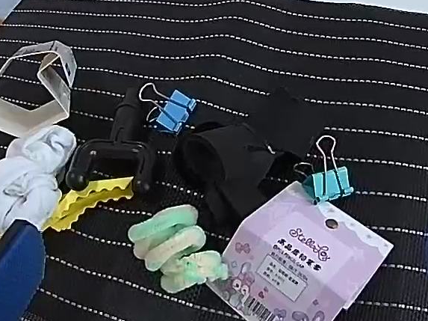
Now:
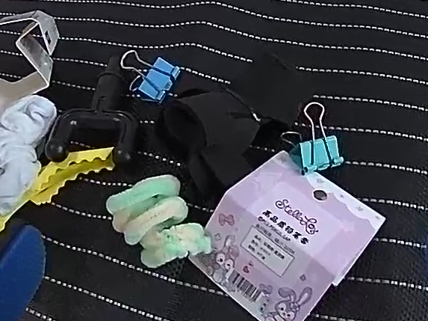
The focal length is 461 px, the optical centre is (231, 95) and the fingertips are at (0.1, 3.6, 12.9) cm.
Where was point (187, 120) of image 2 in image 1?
[205, 153]
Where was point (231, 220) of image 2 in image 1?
[247, 248]
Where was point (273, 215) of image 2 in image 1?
[287, 244]
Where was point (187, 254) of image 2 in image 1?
[206, 280]
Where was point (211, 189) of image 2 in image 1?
[228, 220]
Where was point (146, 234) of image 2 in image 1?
[166, 262]
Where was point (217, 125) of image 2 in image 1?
[234, 158]
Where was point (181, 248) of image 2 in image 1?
[200, 275]
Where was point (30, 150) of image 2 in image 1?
[50, 179]
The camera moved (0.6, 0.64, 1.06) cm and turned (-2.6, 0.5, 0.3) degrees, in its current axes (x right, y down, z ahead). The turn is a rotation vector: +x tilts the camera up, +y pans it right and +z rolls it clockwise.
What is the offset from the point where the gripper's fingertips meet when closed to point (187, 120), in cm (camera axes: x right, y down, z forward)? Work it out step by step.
Same point in image 1: (205, 153)
Lens distortion: small
Without the rotation = (205, 153) rotated by (2.6, -0.5, -0.3) degrees = (201, 132)
Disparity in x = 201 - 187 = 14 px
Pixels from centre = 201 - 231 = -30 px
Depth = (focal length * move right - pixels from centre * move ahead) / disparity = (461 * 0.6 - (-30) * 1.06) / 14 = (276.6 - (-31.8)) / 14 = 308.4 / 14 = 22.0 cm
Right of the camera = (x - centre x) * depth / focal length = (187 - 231) * 22.0 / 461 = -2.1 cm
Down from the camera = (y - centre y) * depth / focal length = (120 - 95) * 22.0 / 461 = 1.2 cm
Offset = (right, down, depth) - fingertips = (-2.1, 1.2, 22.0) - (0.1, 3.6, 12.9) = (-2.2, -2.4, 9.1) cm
Between the fingers? no
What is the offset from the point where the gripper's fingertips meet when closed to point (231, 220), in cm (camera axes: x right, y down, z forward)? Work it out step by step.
Same point in image 1: (247, 248)
Lens distortion: small
Without the rotation = (247, 248) rotated by (2.6, -0.5, -0.3) degrees = (244, 225)
Disparity in x = 244 - 231 = 13 px
Pixels from centre = 244 - 231 = 13 px
Depth = (focal length * move right - pixels from centre * move ahead) / disparity = (461 * 0.6 - 13 * 1.06) / 13 = (276.6 - 13.78) / 13 = 262.82 / 13 = 20.2 cm
Right of the camera = (x - centre x) * depth / focal length = (231 - 231) * 20.2 / 461 = 0.0 cm
Down from the camera = (y - centre y) * depth / focal length = (220 - 95) * 20.2 / 461 = 5.5 cm
Offset = (right, down, depth) - fingertips = (0.0, 5.5, 20.2) - (0.1, 3.6, 12.9) = (-0.1, 1.9, 7.3) cm
Between the fingers? no
